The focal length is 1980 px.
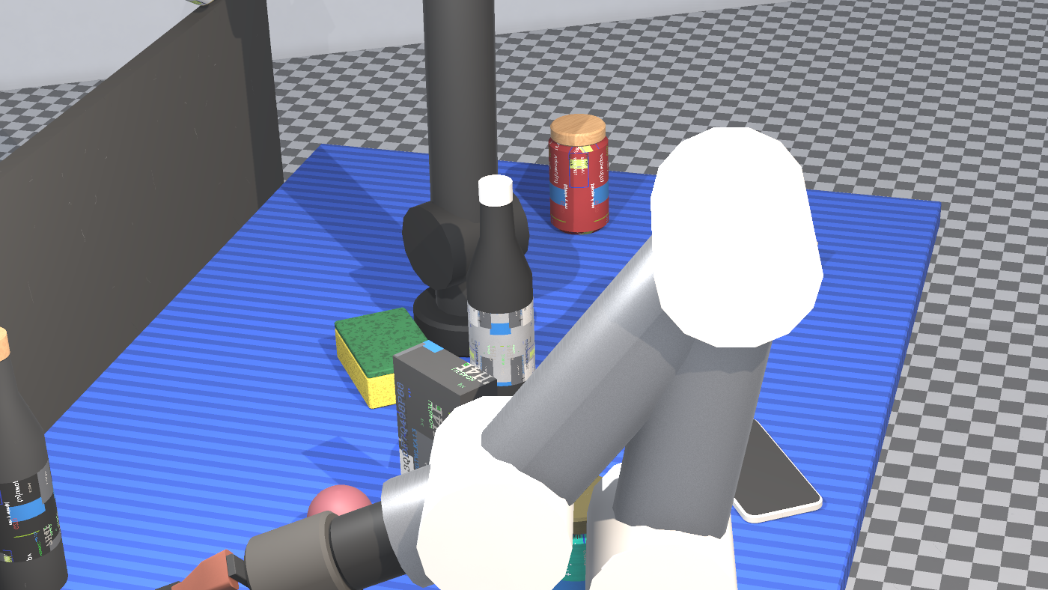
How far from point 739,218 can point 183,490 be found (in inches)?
29.02

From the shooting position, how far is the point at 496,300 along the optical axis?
1.76 meters

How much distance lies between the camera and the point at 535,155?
15.340ft

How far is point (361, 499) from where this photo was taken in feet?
5.36

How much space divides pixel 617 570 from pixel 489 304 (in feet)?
1.64

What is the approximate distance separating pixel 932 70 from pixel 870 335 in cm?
326.3

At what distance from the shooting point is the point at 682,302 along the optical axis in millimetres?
1213

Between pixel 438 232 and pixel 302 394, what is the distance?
20.2cm

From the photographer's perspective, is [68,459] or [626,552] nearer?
[626,552]

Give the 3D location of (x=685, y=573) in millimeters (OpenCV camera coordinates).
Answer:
(107, 184, 1308)

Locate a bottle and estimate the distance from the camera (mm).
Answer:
(500,293), 1761 mm

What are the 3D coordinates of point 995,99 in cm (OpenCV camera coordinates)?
(116.4, -48.4, 489.1)

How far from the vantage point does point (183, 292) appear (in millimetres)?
2077

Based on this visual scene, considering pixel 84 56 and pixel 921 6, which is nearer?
pixel 84 56

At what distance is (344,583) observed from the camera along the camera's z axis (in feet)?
4.46

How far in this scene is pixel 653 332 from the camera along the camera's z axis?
4.081 ft

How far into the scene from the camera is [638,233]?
216.7 centimetres
